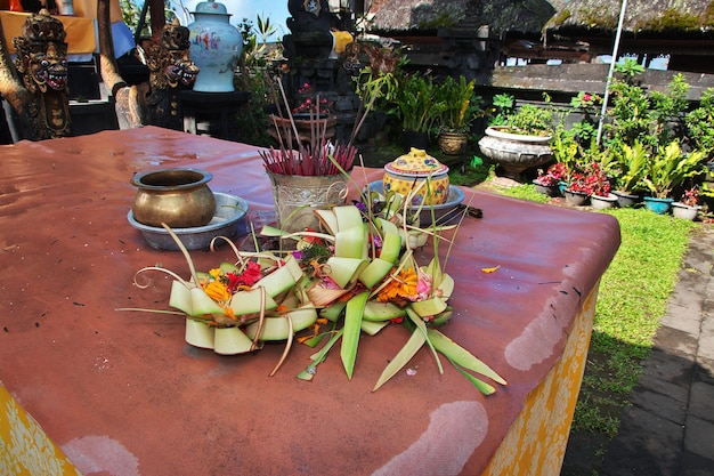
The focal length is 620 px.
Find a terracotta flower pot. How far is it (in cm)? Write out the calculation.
Location: (514, 151)
Edges: (479, 144), (552, 158)
Size in pixels = √((552 − 479)² + (158 − 144)²) = 74 px
True size ≈ 51.2 cm
Distance from the camera = focal length × true size ÷ size in pixels = 620 × 51.2 ÷ 74 = 429.0 cm
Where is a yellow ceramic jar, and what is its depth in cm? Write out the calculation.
Location: (416, 175)
Edges: (384, 166), (447, 187)
Size in pixels = √((447 − 384)² + (187 − 166)²) = 66 px
True size ≈ 13.0 cm
Distance from the camera = focal length × true size ÷ size in pixels = 620 × 13.0 ÷ 66 = 122.1 cm
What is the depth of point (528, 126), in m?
4.514
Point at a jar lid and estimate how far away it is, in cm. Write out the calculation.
Location: (416, 164)
Edges: (384, 166), (447, 167)
Size in pixels = √((447 − 384)² + (167 − 166)²) = 63 px
True size ≈ 12.4 cm
Distance from the camera = focal length × true size ÷ size in pixels = 620 × 12.4 ÷ 63 = 122.0 cm
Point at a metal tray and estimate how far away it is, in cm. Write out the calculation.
Location: (199, 233)
Edges: (145, 240), (246, 212)
Size in pixels = √((246 − 145)² + (240 − 212)²) = 105 px
True size ≈ 19.1 cm
Distance from the camera = focal length × true size ÷ size in pixels = 620 × 19.1 ÷ 105 = 112.8 cm
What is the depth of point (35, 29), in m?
2.377
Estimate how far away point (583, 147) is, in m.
4.334
